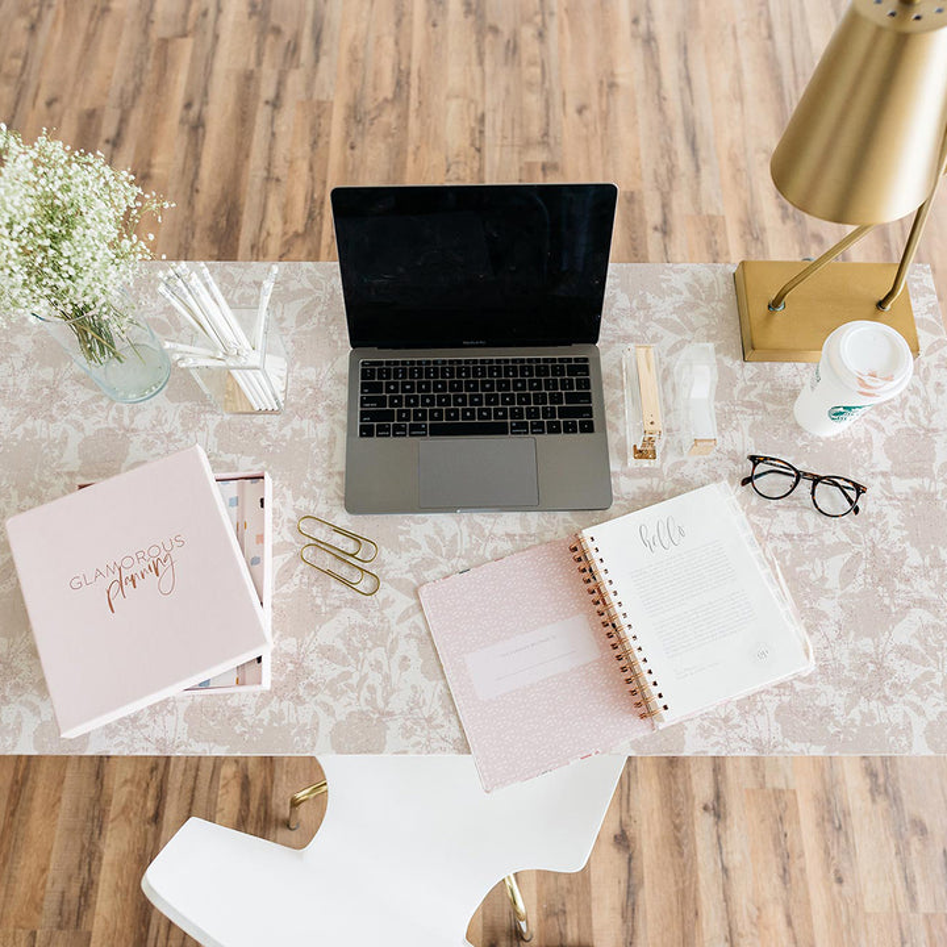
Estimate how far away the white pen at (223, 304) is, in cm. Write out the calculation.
Edge pixels: (201, 264), (246, 354)
Real size across the view ~ 12.3 cm
Apparent size = sqrt((246 - 201)**2 + (354 - 264)**2) = 101 px
Focal length ~ 800 px
Distance from the camera = focal length * real size / apparent size = 800 * 12.3 / 101 = 97.4 cm
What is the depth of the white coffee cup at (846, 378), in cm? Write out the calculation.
Edge pixels: (793, 416), (906, 341)
Real size across the view ~ 16.4 cm
Apparent size = sqrt((906 - 793)**2 + (416 - 341)**2) = 136 px
Distance from the camera = focal length * real size / apparent size = 800 * 16.4 / 136 = 96.5 cm
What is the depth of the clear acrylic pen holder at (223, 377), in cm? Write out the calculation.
Edge pixels: (239, 308), (239, 414)
Real size across the view ~ 14.4 cm
Apparent size = 414 - 308 = 106 px
Distance from the camera = focal length * real size / apparent size = 800 * 14.4 / 106 = 108.7 cm
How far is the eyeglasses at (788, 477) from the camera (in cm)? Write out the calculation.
Edge pixels: (743, 477), (859, 510)
Real size across the view ~ 16.1 cm
Apparent size = sqrt((859 - 743)**2 + (510 - 477)**2) = 121 px
Distance from the camera = focal length * real size / apparent size = 800 * 16.1 / 121 = 106.4 cm
